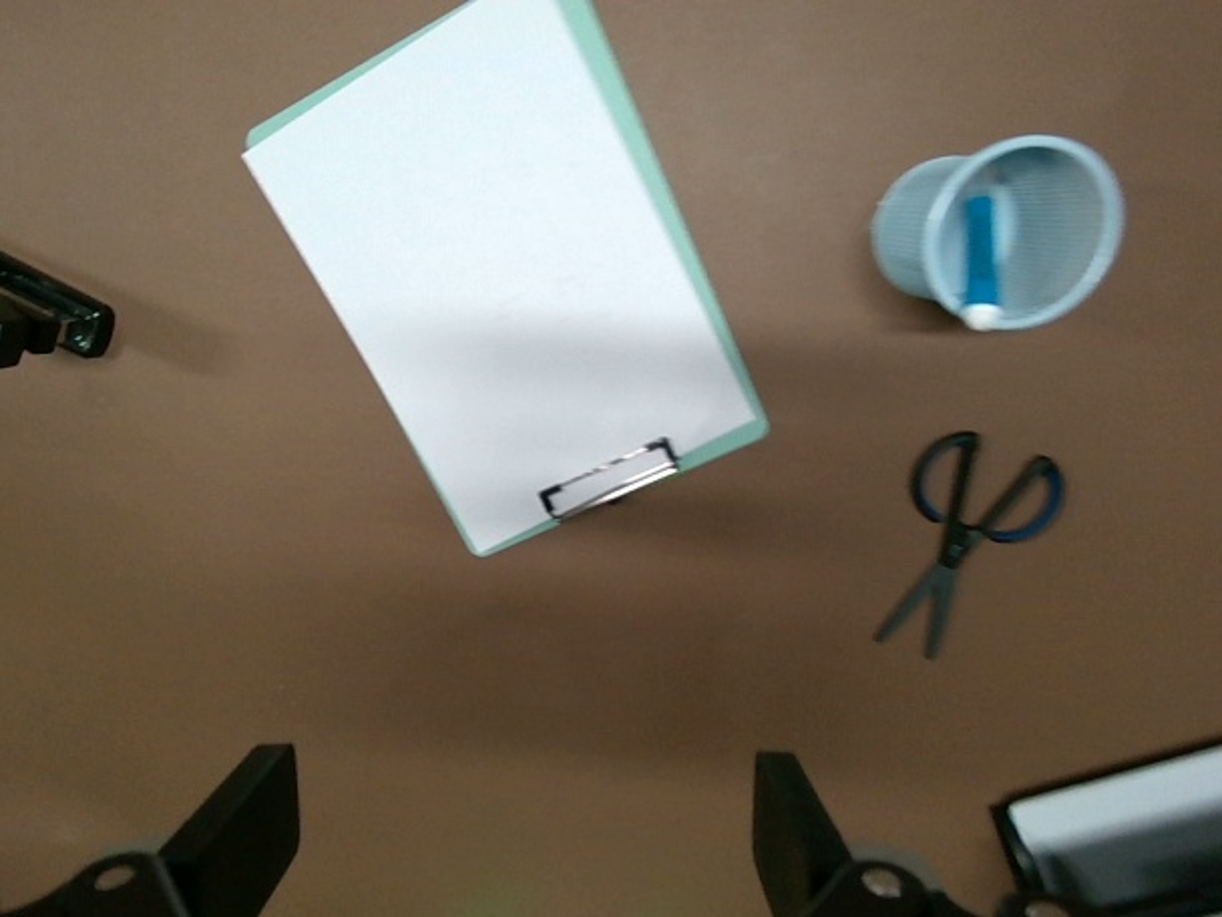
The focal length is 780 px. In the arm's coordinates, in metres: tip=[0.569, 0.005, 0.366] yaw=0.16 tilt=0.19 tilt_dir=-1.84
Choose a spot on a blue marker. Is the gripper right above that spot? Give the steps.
Blue marker: at (983, 310)
Where the gripper would land: (604, 418)
Offset right in the picture ≈ 0.187 m
Offset up in the picture ≈ 0.076 m
Picture right, in the arm's axes = (cos(yaw), sin(yaw)) = (cos(0.16), sin(0.16)) = (0.987, 0.159)
Picture up, in the arm's axes = (-sin(yaw), cos(yaw)) = (-0.159, 0.987)
Move = offset right × picture right + offset up × picture up = 0.187 × (0.987, 0.159) + 0.076 × (-0.159, 0.987) = (0.172, 0.105) m
Target = tip + move = (0.569, 0.005) + (0.172, 0.105) = (0.741, 0.110) m
Length of the move = √(0.172² + 0.105²) = 0.202 m
Lined up (within 0.02 m)? 0.202 ≥ 0.02, so no
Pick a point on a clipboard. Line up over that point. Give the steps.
Clipboard: at (469, 192)
Where the gripper would land: (604, 418)
Offset right in the picture ≈ -0.082 m
Offset up in the picture ≈ 0.142 m
Picture right, in the arm's axes = (cos(yaw), sin(yaw)) = (cos(0.16), sin(0.16)) = (0.987, 0.159)
Picture up, in the arm's axes = (-sin(yaw), cos(yaw)) = (-0.159, 0.987)
Move = offset right × picture right + offset up × picture up = -0.082 × (0.987, 0.159) + 0.142 × (-0.159, 0.987) = (-0.104, 0.127) m
Target = tip + move = (0.569, 0.005) + (-0.104, 0.127) = (0.465, 0.132) m
Length of the move = √((-0.104)² + 0.127²) = 0.164 m
Lined up to begin with (within 0.02 m)? 0.164 ≥ 0.02, so no
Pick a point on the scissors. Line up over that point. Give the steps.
Scissors: at (961, 533)
Where the gripper would land: (604, 418)
Offset right in the picture ≈ 0.240 m
Offset up in the picture ≈ -0.079 m
Picture right, in the arm's axes = (cos(yaw), sin(yaw)) = (cos(0.16), sin(0.16)) = (0.987, 0.159)
Picture up, in the arm's axes = (-sin(yaw), cos(yaw)) = (-0.159, 0.987)
Move = offset right × picture right + offset up × picture up = 0.240 × (0.987, 0.159) + (-0.079) × (-0.159, 0.987) = (0.249, -0.040) m
Target = tip + move = (0.569, 0.005) + (0.249, -0.040) = (0.818, -0.035) m
Length of the move = √(0.249² + (-0.040)²) = 0.252 m
Lined up to begin with (within 0.02 m)? 0.252 ≥ 0.02, so no
